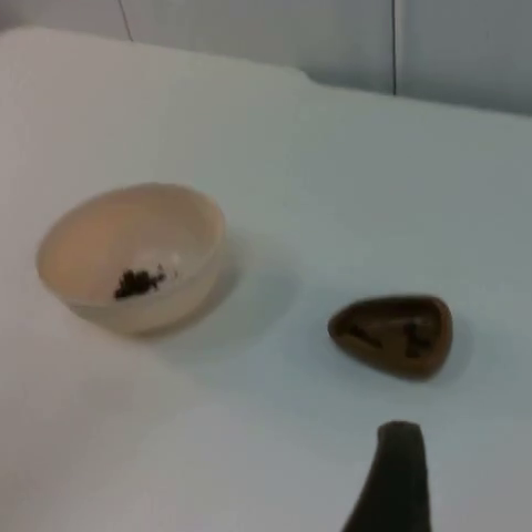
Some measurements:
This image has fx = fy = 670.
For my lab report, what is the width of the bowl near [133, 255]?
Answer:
13.9cm
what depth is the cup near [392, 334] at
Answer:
52.6cm
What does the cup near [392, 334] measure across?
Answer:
8.9cm
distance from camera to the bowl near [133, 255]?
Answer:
59.7cm
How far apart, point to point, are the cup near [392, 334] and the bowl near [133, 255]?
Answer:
24.4cm
